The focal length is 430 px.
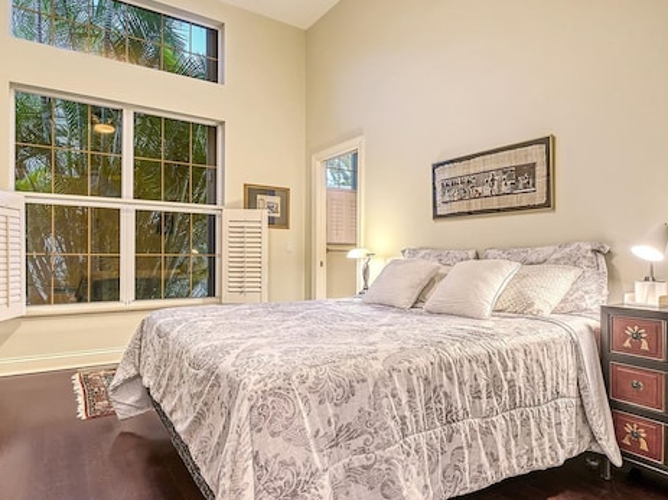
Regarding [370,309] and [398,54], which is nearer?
[370,309]

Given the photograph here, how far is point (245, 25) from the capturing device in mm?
4932

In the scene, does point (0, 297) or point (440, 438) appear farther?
point (0, 297)

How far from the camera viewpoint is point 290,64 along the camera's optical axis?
5.31m

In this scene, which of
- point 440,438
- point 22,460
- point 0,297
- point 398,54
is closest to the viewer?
point 440,438

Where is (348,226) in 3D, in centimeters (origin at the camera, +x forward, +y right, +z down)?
(586, 18, -31)

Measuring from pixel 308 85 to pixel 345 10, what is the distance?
3.18 ft

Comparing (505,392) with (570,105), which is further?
(570,105)

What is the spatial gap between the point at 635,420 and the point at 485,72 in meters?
2.42

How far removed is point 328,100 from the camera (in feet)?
16.4

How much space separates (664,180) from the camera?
2415 millimetres

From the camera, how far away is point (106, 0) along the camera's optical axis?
165 inches

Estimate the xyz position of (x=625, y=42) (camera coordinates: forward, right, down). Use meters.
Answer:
(2.56, 1.62, -1.16)

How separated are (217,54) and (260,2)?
2.45 feet

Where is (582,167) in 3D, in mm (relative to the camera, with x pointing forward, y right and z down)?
(2757, 1491, -500)

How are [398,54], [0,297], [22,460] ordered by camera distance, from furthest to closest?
[398,54] → [0,297] → [22,460]

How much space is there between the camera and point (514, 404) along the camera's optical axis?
6.19ft

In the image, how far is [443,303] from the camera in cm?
260

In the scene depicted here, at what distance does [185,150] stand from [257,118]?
0.94 metres

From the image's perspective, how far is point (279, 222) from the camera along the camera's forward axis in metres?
5.19

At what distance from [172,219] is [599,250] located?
3807 mm

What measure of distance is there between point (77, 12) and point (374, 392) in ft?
15.2

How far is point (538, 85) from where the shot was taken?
117 inches
